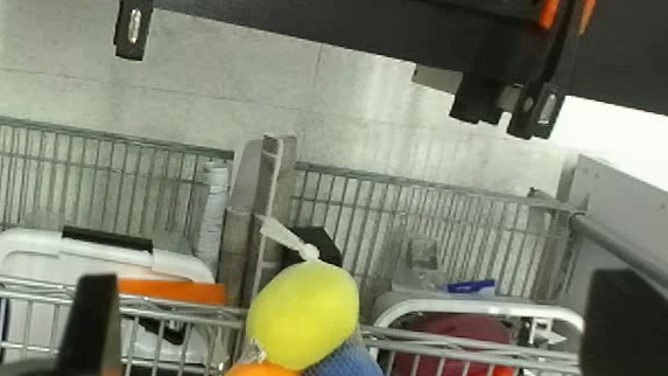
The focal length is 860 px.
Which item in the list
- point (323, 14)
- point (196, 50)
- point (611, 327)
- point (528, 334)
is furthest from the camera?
point (196, 50)

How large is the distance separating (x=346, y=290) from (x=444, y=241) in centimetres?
74.9

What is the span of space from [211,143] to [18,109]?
0.984ft

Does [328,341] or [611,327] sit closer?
[611,327]

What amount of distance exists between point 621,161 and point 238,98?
1.830 feet

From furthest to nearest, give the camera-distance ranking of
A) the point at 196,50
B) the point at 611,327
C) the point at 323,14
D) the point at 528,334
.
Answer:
the point at 196,50 → the point at 528,334 → the point at 323,14 → the point at 611,327

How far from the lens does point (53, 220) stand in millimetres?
1258

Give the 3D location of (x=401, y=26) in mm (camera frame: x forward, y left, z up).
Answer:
(573, -42, 105)

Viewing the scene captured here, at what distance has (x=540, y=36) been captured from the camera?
584 mm

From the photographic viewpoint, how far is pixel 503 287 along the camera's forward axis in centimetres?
137.1

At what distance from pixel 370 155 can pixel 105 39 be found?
443mm

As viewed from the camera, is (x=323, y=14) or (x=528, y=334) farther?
(x=528, y=334)

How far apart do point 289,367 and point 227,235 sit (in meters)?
0.573

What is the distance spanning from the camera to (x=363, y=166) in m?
1.356

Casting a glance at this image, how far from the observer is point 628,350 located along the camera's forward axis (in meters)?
0.154

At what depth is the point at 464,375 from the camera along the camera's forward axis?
98.9 centimetres

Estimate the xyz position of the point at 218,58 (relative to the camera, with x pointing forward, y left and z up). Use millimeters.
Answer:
(1282, 175, 194)

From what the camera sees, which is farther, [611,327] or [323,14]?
[323,14]

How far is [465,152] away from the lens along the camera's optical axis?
4.515ft

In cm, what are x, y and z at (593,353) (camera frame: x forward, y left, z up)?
(16.7, -4.7, -3.1)

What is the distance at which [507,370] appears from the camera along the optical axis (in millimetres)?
1081

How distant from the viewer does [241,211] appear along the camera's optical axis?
3.838 feet

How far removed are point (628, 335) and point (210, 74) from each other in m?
1.173
